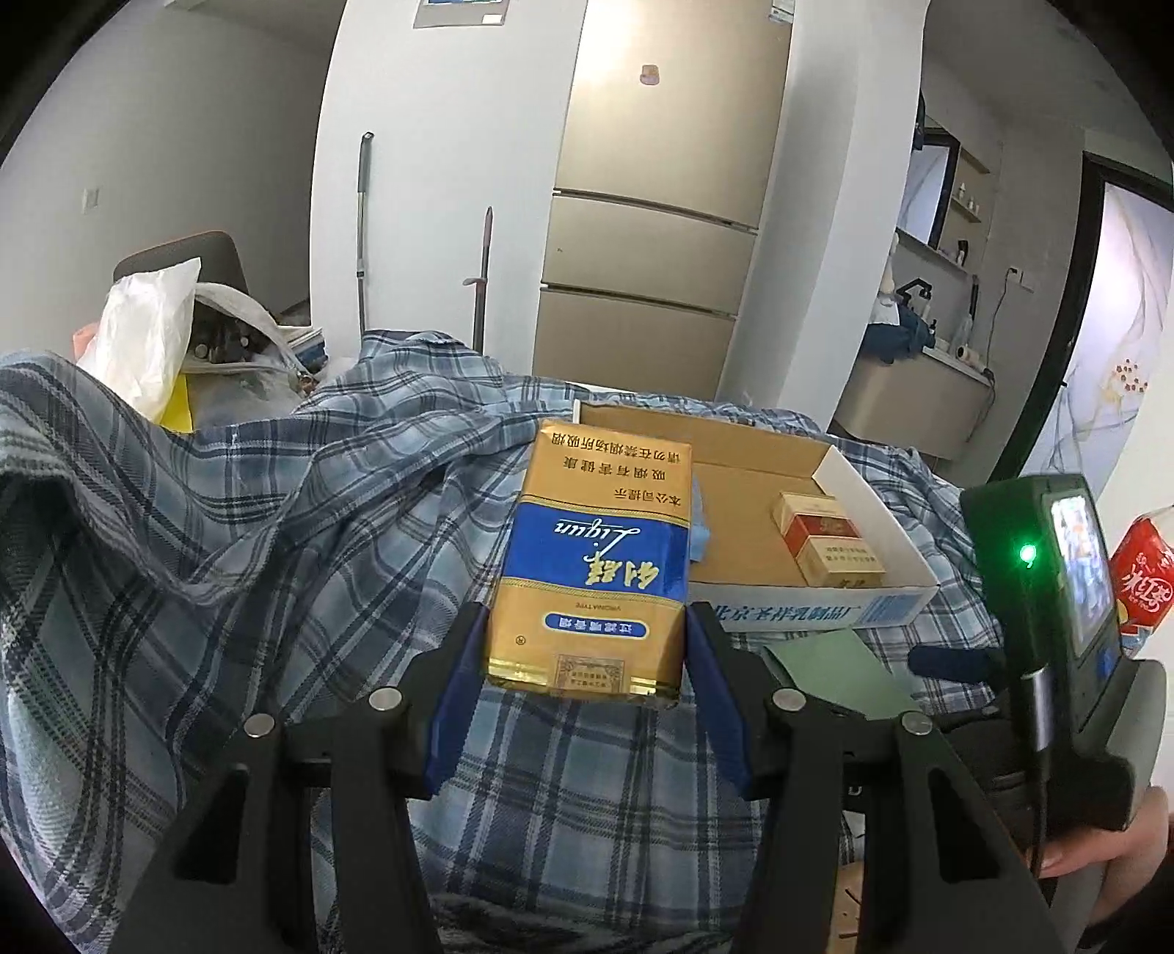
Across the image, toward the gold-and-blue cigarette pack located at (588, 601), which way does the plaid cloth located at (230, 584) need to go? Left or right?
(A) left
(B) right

B

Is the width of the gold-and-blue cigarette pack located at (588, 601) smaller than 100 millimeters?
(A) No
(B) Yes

B

